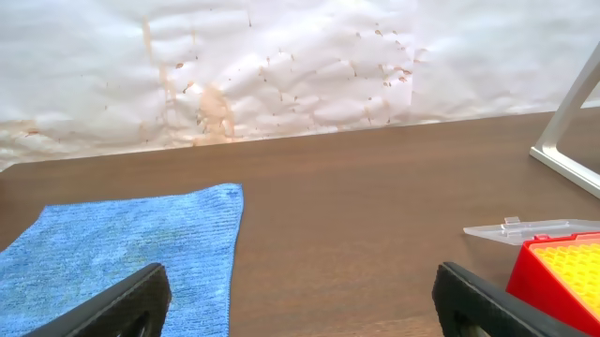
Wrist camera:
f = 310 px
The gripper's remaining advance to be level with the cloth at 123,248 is 202 mm.
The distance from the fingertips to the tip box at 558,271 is 246 mm.
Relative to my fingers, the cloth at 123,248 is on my left.
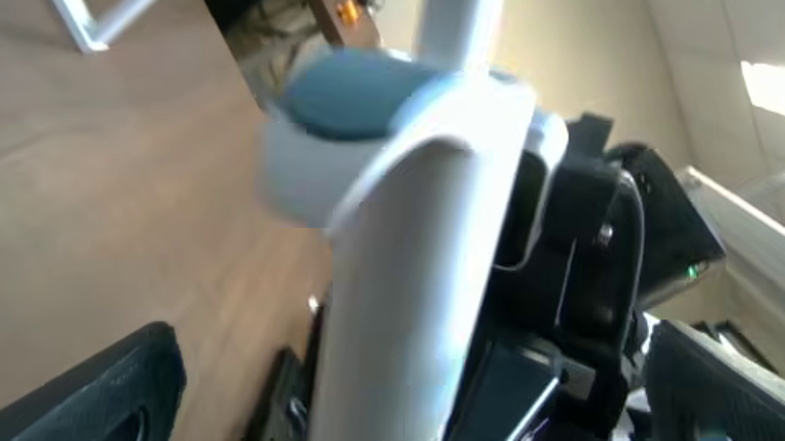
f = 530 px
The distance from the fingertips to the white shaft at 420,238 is 28 mm.
